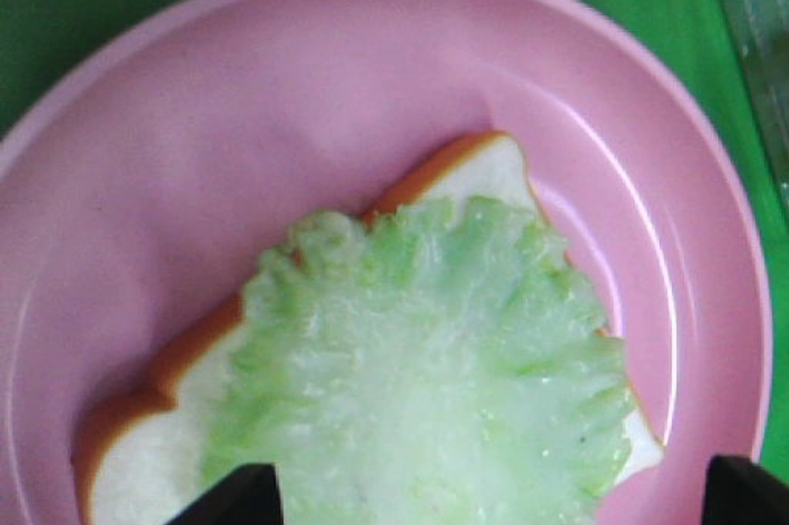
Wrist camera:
- Could you estimate how far the bread slice located at x=142, y=441 is from the fingertips of the gripper? (in inches) No need to be exact.
- 3 inches
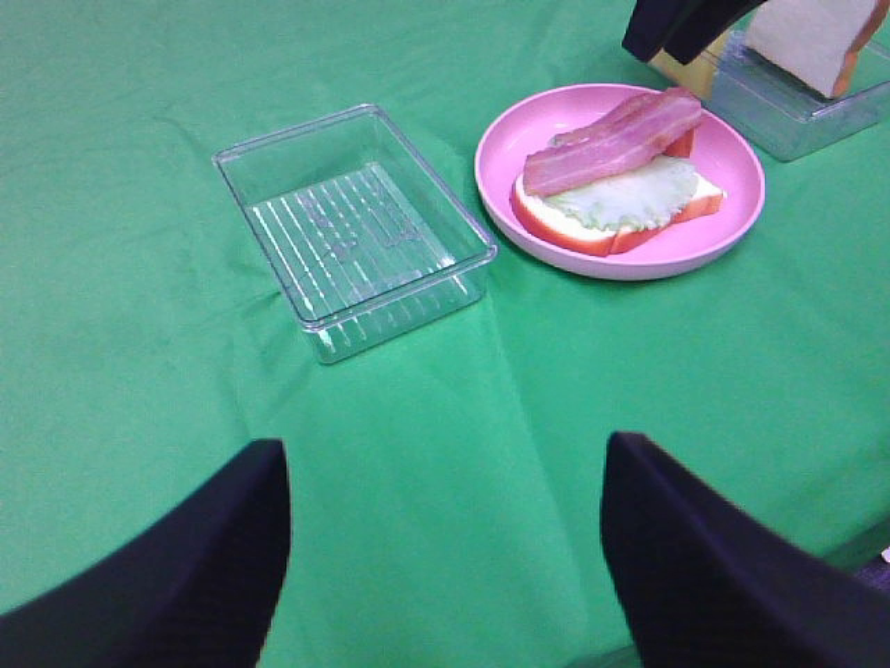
- Could you estimate how far the pink meat strip located at x=619, y=142 is from the fingertips of the gripper? (in inches) No need to be exact.
- 17 inches
